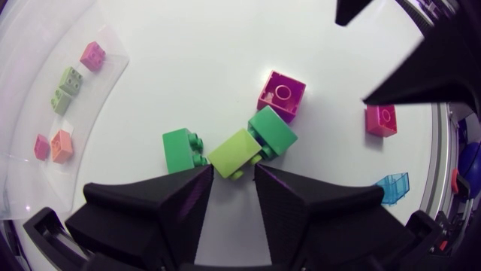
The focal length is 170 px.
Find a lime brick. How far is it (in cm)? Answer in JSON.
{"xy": [234, 153], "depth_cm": 10.6}
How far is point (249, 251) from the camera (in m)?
0.11
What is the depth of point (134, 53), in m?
0.18
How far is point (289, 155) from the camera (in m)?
0.14
